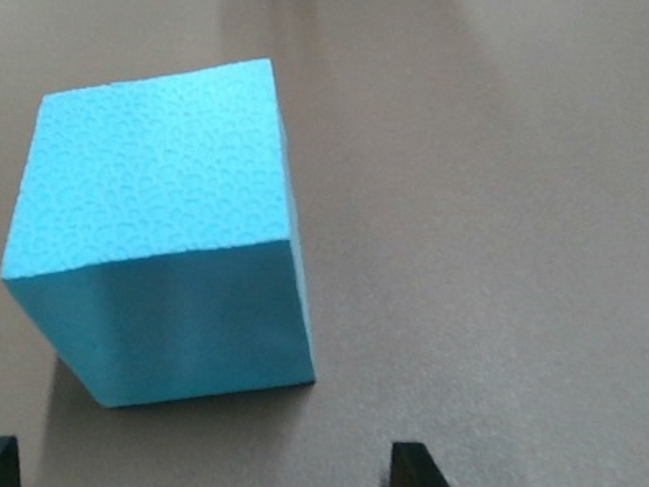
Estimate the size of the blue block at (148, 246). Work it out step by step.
True size ≈ 8.4 cm
Edge pixels: (126, 83), (169, 398)
Size in the image = √((169 - 126)² + (398 - 83)²) = 318 px
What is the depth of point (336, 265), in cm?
19.6
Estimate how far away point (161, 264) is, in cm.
13.0
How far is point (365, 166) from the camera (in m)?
0.22
